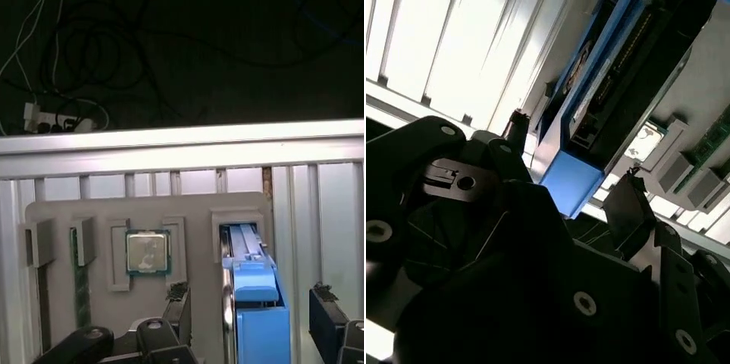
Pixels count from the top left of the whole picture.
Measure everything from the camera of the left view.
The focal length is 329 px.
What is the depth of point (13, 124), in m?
1.115
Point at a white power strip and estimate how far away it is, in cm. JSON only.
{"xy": [60, 118], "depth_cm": 108.9}
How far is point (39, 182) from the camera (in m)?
0.281
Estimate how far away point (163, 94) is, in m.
1.089
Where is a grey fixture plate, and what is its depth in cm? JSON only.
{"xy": [206, 206], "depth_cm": 27.4}
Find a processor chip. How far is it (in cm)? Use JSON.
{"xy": [147, 252], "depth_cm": 26.2}
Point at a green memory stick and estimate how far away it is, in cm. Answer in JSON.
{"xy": [83, 277], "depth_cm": 26.5}
